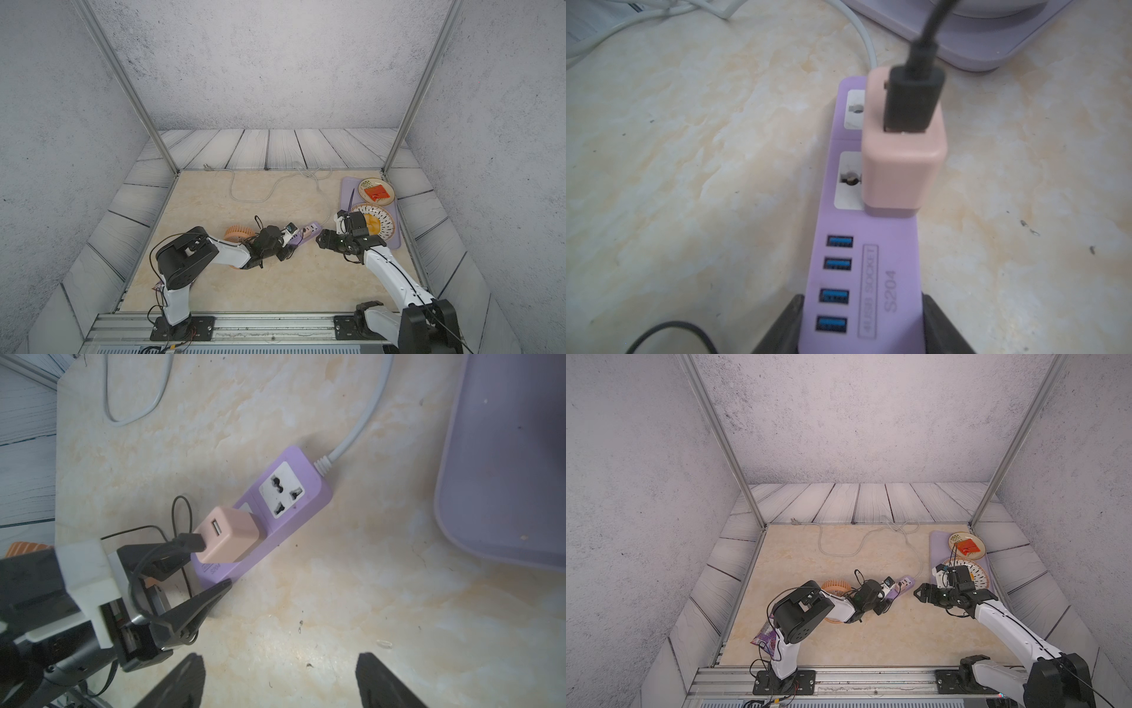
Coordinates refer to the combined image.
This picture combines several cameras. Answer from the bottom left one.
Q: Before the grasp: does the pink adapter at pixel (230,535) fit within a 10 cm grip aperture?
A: Yes
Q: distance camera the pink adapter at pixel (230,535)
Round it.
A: 14 cm
